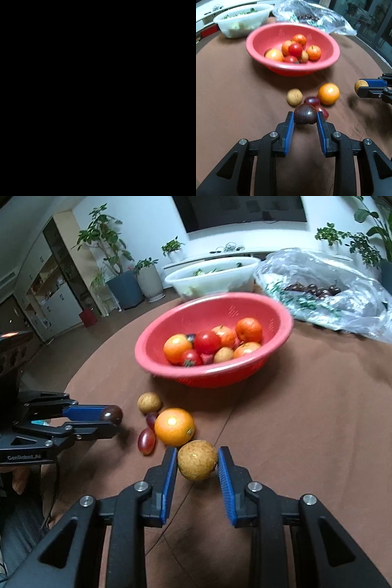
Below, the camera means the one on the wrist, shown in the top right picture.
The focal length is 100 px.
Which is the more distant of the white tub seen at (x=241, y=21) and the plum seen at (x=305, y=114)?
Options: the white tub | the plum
the white tub

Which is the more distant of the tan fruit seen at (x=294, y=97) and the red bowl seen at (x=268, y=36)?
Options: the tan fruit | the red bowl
the red bowl

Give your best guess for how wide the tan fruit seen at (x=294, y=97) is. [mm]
25 mm

